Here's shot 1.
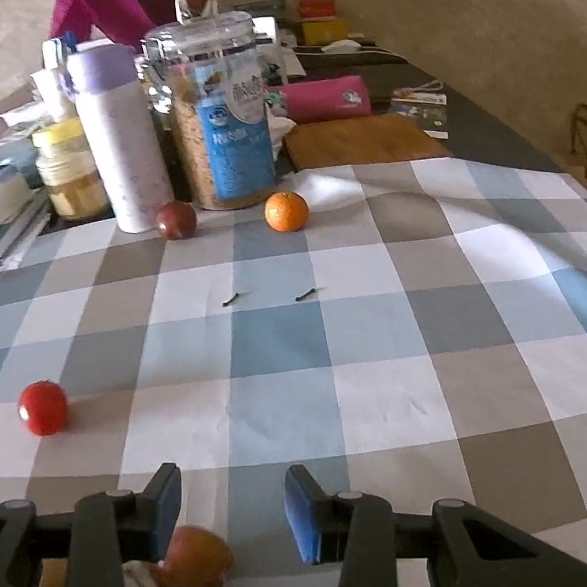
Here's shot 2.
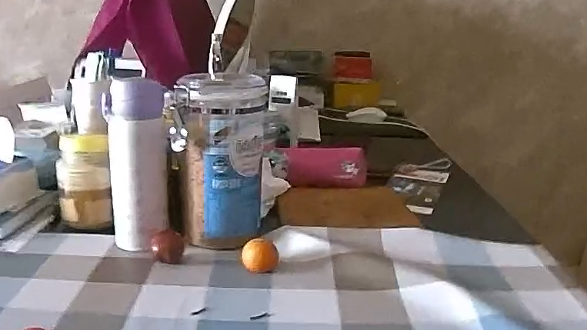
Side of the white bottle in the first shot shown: left.
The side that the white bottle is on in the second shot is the left.
